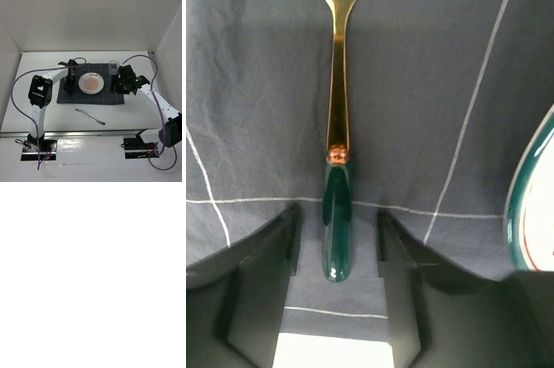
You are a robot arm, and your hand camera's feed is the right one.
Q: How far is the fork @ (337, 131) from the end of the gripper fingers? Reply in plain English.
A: The separation between the fingertips and the fork @ (337, 131) measures 51 mm.
